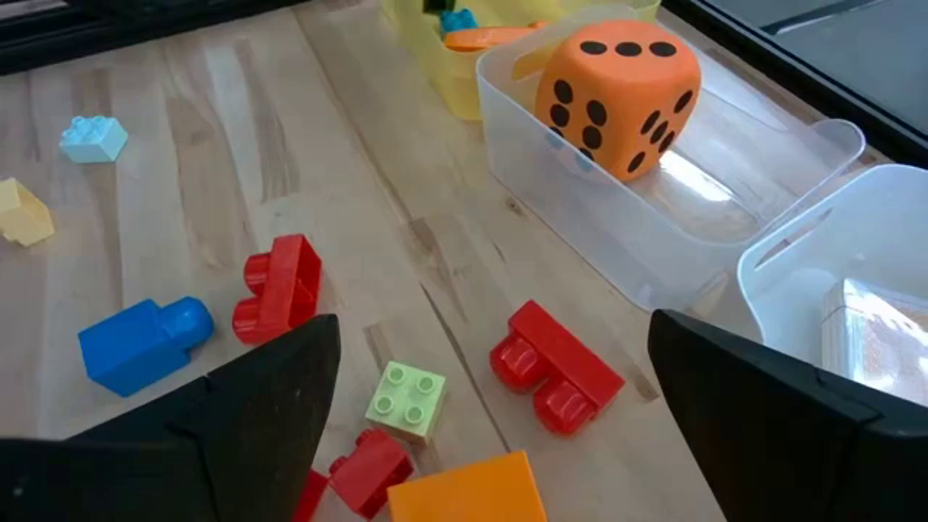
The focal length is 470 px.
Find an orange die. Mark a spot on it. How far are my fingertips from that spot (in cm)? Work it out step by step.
Where the fingertips would meet: pixel (506, 339), depth: about 10.9 cm
Orange die: pixel (616, 92), depth: about 27.6 cm
Forward = object depth - fingertip depth = 27.6 - 10.9 = 16.7 cm
Right of the fingertips: about 8.2 cm
Down from the fingertips: about -11.7 cm
Distance = sqrt(forward^2 + right^2 + down^2) = sqrt(16.7^2 + 8.2^2 + (-11.7)^2) = 22.0 cm
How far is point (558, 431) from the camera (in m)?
0.23
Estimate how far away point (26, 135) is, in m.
0.40
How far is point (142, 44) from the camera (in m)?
0.48
